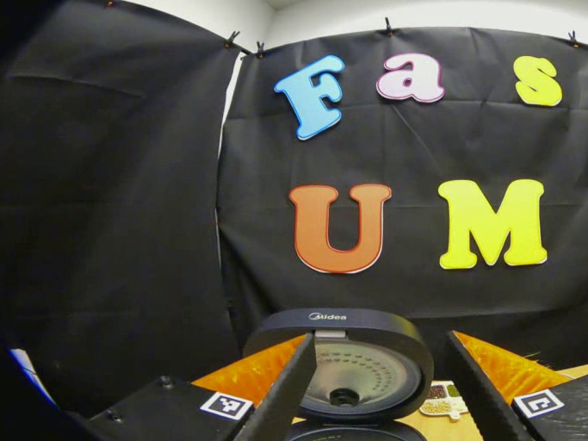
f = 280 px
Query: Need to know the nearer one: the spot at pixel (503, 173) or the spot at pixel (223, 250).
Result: Going with the spot at pixel (503, 173).
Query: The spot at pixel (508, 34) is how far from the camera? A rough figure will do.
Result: That's 570 mm.
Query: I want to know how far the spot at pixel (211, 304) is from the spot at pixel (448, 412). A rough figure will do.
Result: It's about 757 mm.
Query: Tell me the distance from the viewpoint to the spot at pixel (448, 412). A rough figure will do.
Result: 384 mm from the camera.
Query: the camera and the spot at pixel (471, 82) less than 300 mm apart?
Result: No
